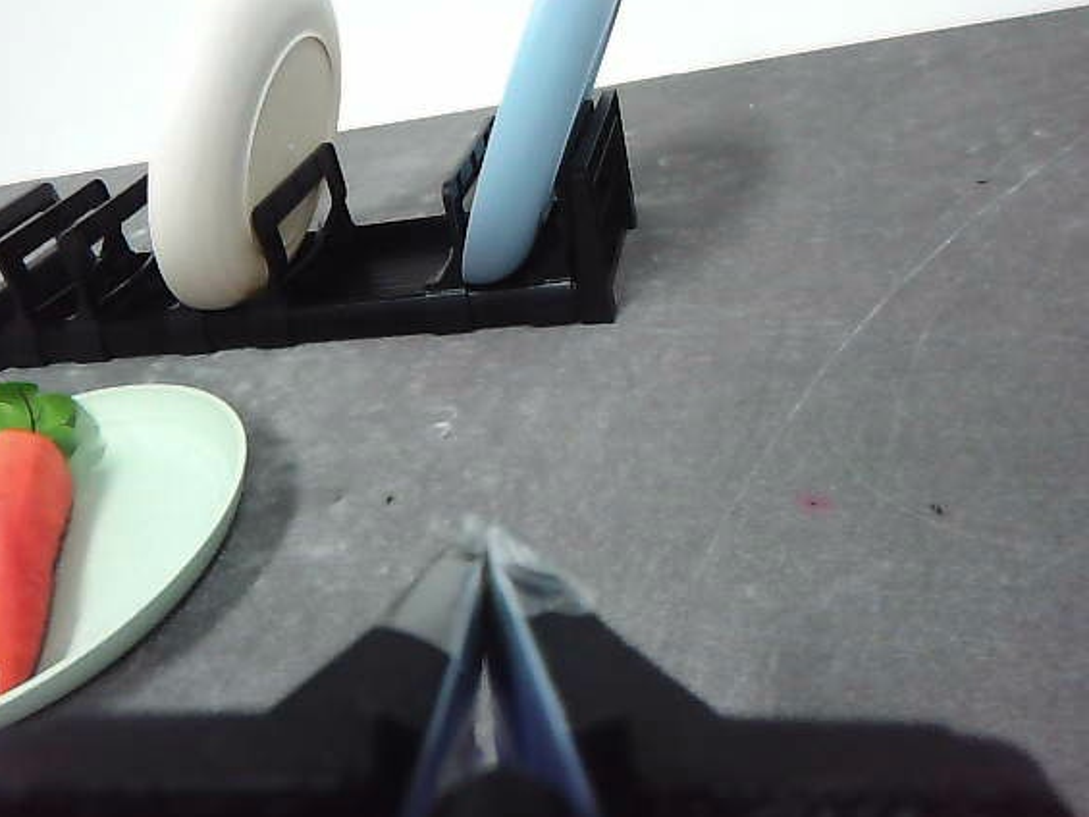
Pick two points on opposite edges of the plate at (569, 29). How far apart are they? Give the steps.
Real span ≈ 3.0 cm
Opposite edges: (507, 87), (577, 109)
Span in the image = sqrt((577 - 507)^2 + (109 - 87)^2) = 73 px
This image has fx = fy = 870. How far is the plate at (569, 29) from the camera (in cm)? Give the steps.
Depth = focal length * real span / span in the image = 870 * 3.0 / 73 = 35.8 cm
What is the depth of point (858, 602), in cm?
25.6
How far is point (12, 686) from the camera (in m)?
0.29
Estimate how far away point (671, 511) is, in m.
0.30
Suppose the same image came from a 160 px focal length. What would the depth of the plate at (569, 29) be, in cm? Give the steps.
Depth = focal length * real span / span in the image = 160 * 3.0 / 73 = 6.6 cm
